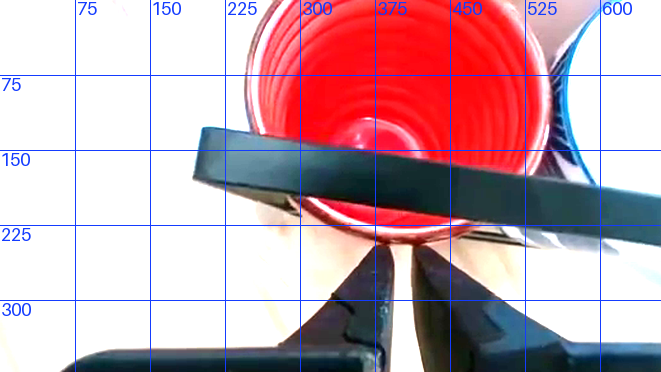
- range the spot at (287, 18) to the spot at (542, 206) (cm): 9
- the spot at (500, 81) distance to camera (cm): 13
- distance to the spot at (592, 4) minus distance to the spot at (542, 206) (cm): 8
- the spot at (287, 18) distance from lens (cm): 12
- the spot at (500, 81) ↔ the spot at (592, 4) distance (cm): 6
